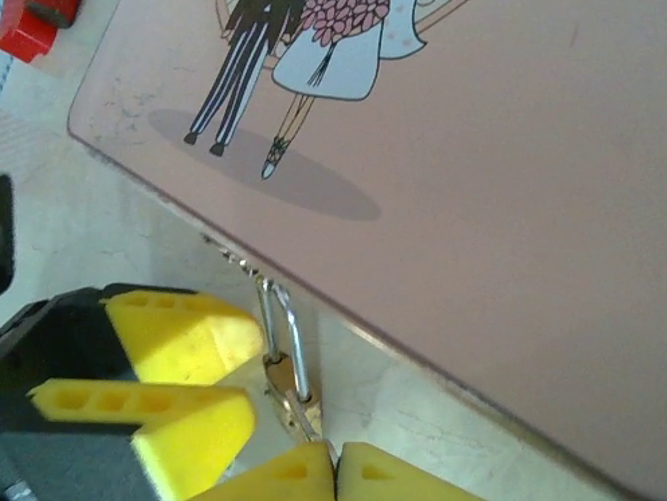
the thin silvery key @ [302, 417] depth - 19.8 cm
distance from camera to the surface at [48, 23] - 49.9 cm
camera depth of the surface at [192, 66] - 16.2 cm
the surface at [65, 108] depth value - 44.6 cm
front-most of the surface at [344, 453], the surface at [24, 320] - the surface at [344, 453]
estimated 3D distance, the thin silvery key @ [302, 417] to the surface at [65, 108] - 37.6 cm
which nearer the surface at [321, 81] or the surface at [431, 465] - the surface at [321, 81]
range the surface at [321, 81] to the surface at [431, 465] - 12.3 cm
